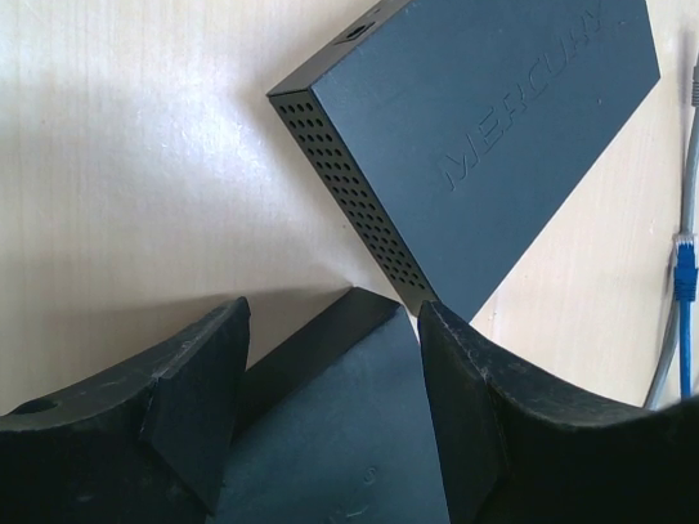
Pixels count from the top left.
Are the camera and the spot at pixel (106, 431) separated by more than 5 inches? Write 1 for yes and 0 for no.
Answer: 0
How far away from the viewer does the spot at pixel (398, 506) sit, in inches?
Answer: 6.6
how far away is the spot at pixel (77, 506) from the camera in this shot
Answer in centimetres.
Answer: 6.1
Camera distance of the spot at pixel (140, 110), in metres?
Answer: 0.124
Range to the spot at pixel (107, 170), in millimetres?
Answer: 123
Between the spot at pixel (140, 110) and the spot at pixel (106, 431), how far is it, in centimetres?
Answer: 8.6
